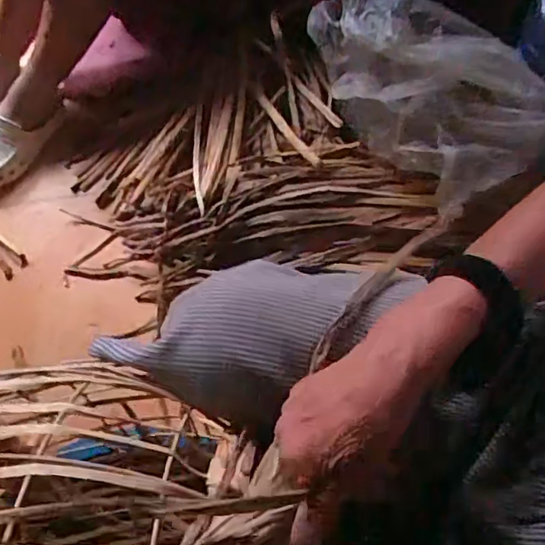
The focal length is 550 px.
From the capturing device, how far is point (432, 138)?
864 mm

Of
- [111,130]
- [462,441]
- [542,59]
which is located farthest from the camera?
[111,130]

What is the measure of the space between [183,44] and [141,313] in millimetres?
554

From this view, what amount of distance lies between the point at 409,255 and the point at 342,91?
0.937 feet

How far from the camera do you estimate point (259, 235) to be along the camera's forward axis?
93.6cm

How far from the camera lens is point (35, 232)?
1.06m

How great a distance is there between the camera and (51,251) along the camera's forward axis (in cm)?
105.3

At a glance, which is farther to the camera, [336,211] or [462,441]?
[336,211]

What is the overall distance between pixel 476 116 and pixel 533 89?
0.304ft

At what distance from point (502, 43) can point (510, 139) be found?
6.44 inches

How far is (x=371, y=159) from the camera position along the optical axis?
3.178 feet

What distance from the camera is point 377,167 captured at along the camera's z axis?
3.164 ft

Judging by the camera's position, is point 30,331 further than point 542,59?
Yes

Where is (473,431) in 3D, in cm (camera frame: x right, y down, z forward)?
(15.6, 12.4, 40.9)

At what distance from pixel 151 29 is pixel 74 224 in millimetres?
399

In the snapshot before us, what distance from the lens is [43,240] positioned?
1060 millimetres

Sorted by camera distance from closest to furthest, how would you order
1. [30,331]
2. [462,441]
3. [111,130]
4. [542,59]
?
1. [462,441]
2. [542,59]
3. [30,331]
4. [111,130]

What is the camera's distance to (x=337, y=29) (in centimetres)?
92.9

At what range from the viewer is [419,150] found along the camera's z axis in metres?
0.86

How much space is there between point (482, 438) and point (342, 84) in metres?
0.66

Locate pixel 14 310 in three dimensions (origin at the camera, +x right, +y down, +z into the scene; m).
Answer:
(-0.454, 0.071, 1.032)

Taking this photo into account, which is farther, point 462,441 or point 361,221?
point 361,221

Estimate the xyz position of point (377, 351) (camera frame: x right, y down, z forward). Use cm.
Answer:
(7.0, 5.2, 35.5)
